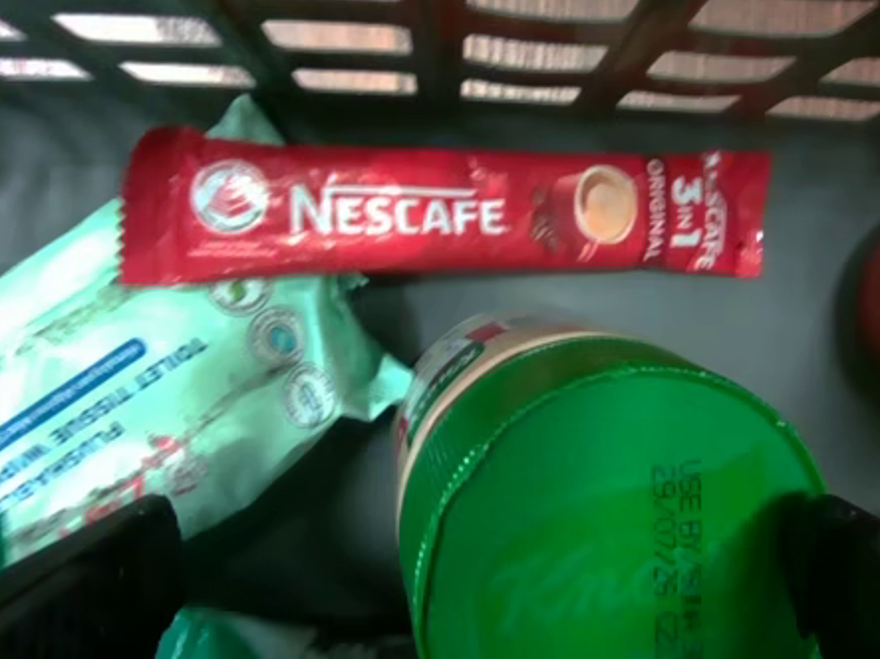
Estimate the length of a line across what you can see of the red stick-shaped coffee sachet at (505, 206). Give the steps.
Real size ≈ 15.1 cm
Edges: (124, 206), (763, 206)
Size in pixels = 763 - 124 = 639 px
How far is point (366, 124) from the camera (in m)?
0.154
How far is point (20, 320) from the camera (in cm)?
13.8
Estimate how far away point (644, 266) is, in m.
0.166
